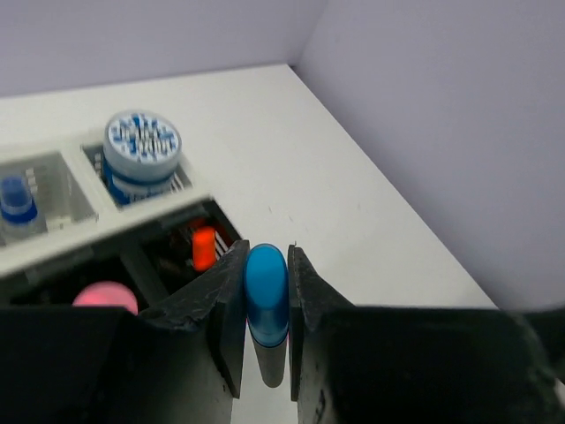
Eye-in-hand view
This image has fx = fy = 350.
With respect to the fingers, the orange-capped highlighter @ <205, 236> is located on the left.
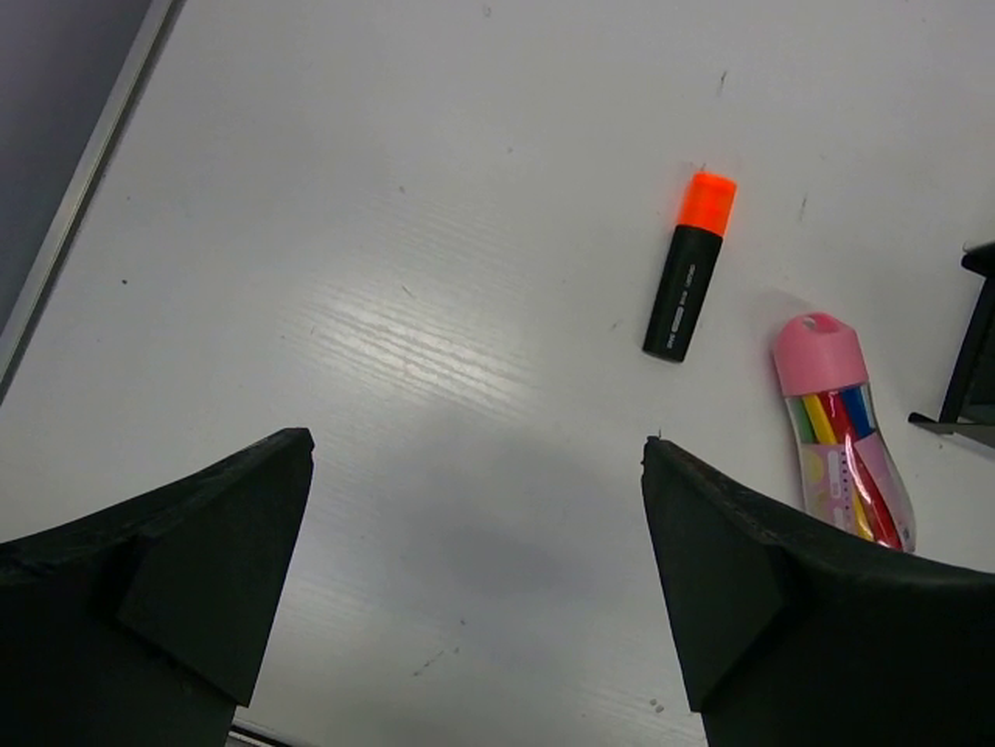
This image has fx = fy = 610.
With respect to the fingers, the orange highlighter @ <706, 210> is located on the right.
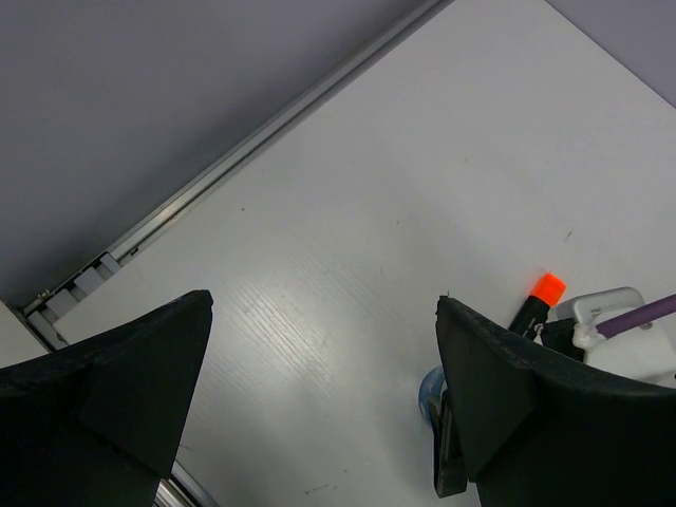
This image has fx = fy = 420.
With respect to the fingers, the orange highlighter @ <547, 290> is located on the right.
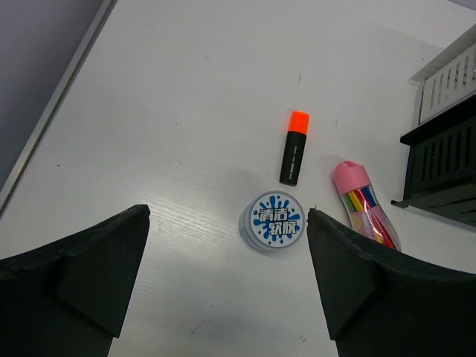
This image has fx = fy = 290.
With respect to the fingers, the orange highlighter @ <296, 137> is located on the right.
